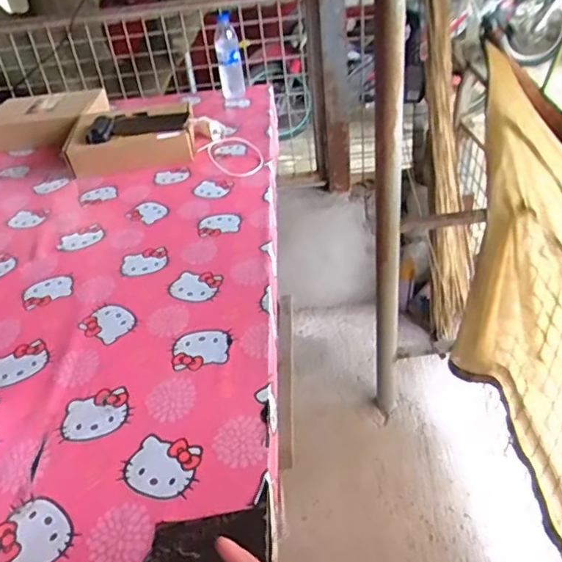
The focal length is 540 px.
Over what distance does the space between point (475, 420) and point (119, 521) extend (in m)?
1.361

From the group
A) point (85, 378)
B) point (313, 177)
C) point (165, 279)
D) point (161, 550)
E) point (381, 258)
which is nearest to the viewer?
point (161, 550)

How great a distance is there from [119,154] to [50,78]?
717 millimetres

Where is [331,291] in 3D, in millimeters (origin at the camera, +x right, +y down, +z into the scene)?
(195, 41, 2093)

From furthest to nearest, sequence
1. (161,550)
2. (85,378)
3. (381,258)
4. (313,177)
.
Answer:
(313,177)
(381,258)
(85,378)
(161,550)

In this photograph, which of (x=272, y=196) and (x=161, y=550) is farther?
(x=272, y=196)

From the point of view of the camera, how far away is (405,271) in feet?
7.209

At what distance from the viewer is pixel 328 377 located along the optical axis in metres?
1.915

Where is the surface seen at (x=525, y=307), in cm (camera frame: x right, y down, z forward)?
(65.1, 7.1, 143.2)

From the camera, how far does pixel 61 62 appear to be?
1697 mm

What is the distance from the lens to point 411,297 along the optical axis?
212.1cm

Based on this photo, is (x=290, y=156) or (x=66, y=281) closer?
(x=66, y=281)

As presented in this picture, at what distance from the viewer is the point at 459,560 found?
137.7cm

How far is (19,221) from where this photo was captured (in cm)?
109.1

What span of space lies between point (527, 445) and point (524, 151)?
30.56 inches

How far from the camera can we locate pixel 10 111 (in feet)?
4.896

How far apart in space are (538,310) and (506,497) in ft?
1.938

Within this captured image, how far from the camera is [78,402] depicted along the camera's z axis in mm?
689

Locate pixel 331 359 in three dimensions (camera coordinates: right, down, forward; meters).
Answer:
(0.185, 0.286, 1.963)

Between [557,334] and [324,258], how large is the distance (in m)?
0.937

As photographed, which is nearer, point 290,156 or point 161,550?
point 161,550

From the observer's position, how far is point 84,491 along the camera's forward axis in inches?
23.17

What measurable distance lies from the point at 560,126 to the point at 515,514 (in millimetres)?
1066
